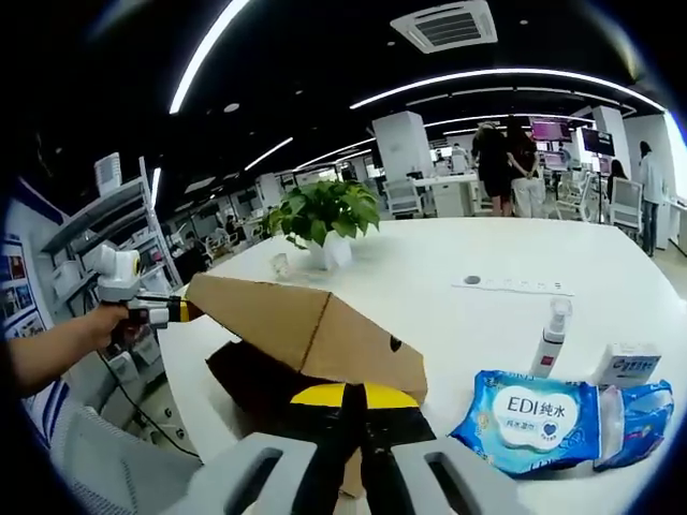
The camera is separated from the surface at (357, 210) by 0.67 m.
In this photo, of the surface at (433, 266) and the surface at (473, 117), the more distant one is the surface at (473, 117).
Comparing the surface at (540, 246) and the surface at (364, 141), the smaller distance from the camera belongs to the surface at (540, 246).
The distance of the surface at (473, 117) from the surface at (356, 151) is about 3.46 m.
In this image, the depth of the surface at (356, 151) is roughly 5.52 m.
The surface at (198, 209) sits 5.15 m from the camera.
